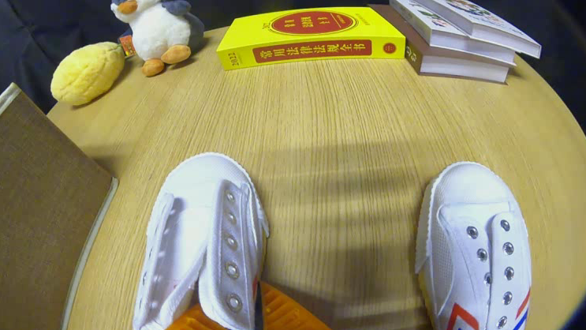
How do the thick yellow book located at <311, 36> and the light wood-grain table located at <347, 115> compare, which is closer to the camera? the light wood-grain table
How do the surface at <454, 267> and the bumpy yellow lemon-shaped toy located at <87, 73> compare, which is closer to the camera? the surface at <454, 267>
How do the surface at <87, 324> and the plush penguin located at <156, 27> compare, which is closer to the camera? the surface at <87, 324>
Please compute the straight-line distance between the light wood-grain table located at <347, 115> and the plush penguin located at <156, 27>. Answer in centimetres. 35.9cm
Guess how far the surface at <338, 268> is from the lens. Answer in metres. 0.163m
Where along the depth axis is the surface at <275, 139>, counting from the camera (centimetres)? 24.8cm
